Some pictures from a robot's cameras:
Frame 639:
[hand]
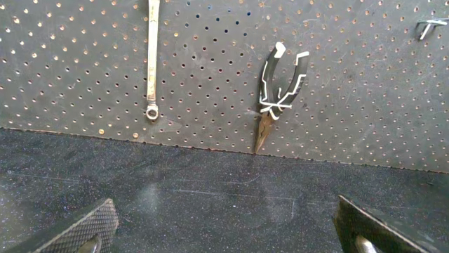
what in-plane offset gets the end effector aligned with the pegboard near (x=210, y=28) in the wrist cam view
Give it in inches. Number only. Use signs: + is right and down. (-1.1, -2.2)
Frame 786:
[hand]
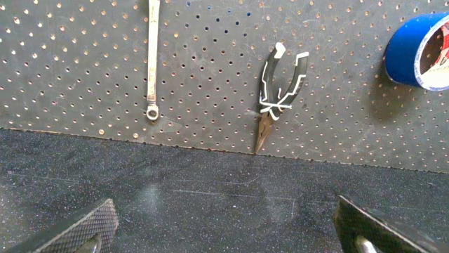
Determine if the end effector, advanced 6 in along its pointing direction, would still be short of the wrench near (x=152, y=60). yes
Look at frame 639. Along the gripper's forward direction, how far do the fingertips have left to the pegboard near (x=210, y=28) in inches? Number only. 9.9
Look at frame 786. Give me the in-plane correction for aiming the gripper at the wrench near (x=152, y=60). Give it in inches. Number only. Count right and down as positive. (-4.2, -0.7)
